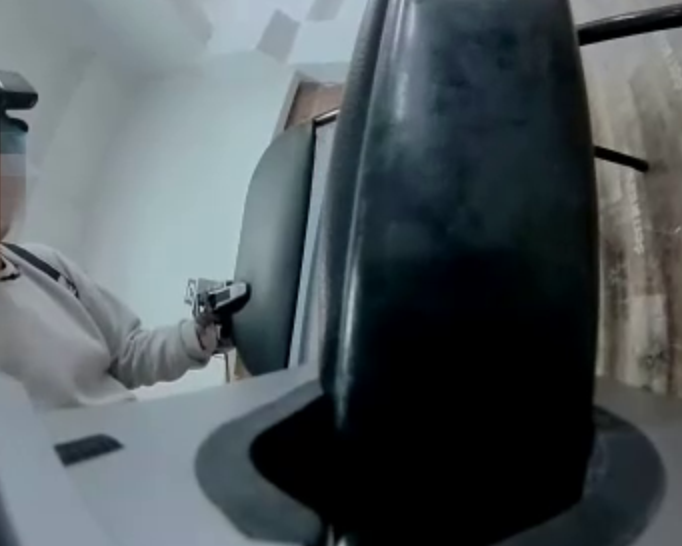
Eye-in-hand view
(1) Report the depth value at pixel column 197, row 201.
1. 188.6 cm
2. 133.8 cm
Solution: 1
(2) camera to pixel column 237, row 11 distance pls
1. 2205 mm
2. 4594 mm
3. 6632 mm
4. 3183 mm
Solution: 1
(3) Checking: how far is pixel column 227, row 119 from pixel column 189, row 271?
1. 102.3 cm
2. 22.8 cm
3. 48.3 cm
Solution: 1
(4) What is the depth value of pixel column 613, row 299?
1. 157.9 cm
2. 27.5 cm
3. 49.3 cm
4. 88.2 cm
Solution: 3
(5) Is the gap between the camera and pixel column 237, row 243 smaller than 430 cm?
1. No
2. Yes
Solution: 2
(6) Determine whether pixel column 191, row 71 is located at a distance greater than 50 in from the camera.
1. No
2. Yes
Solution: 2
